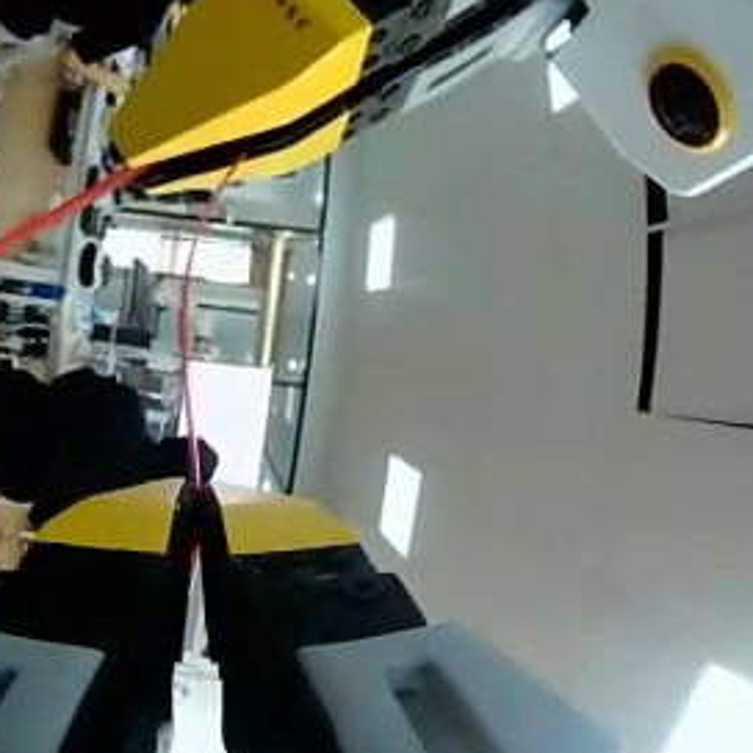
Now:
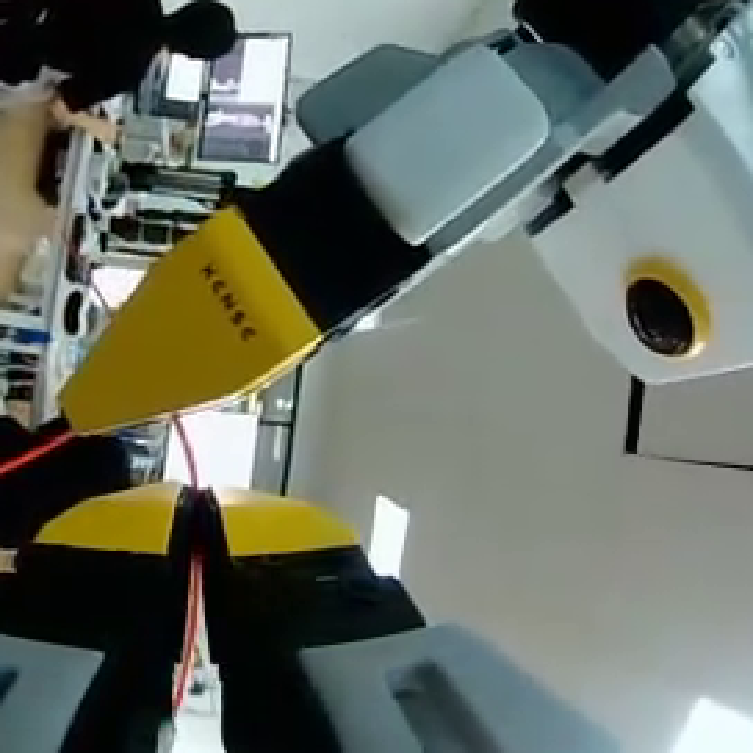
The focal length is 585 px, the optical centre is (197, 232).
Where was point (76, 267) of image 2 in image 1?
[90, 220]
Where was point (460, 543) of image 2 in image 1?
[472, 503]
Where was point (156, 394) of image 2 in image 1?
[209, 93]
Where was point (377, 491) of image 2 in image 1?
[390, 453]
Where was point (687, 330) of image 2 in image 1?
[712, 114]
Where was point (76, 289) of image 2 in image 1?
[90, 242]
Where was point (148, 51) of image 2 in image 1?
[159, 4]
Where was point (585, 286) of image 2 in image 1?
[606, 98]
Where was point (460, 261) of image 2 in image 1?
[473, 219]
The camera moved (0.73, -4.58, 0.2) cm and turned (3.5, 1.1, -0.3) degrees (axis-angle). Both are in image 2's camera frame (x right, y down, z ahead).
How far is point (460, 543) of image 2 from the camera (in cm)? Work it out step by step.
Same point in image 1: (472, 503)
Lens distortion: too large to triangulate
Estimated depth ≈ 239.1 cm
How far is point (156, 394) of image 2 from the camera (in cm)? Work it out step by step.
Same point in image 1: (209, 93)
Lens distortion: small
With the camera's turn undone = (209, 93) rotated by (-3.5, -1.1, 0.3) degrees = (198, 130)
Disparity in y = 130 - 394 = -264 px
Pixels from centre = 130 - 232 = -102 px
Depth = (focal length * move down - pixels from centre * move ahead) / disparity = (585 * (-4.58) - (-102) * 0.2) / (-264) = (-2679.3 - (-20.4)) / (-264) = -2658.9 / (-264) = 10.1 cm
